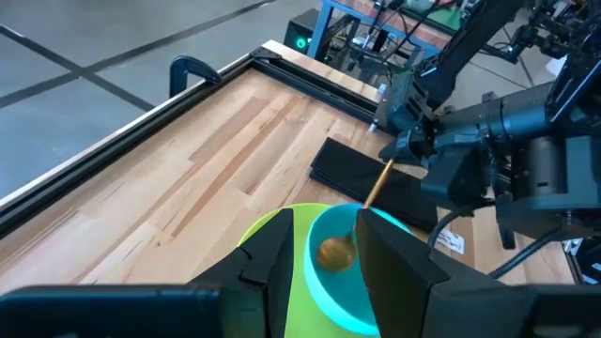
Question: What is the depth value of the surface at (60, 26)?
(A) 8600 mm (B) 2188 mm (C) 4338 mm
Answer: B

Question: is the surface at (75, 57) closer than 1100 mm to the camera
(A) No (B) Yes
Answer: A

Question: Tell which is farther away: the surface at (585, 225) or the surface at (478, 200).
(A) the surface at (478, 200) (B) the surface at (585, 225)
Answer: A

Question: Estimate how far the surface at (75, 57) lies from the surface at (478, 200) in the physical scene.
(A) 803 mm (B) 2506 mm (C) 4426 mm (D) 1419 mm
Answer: B

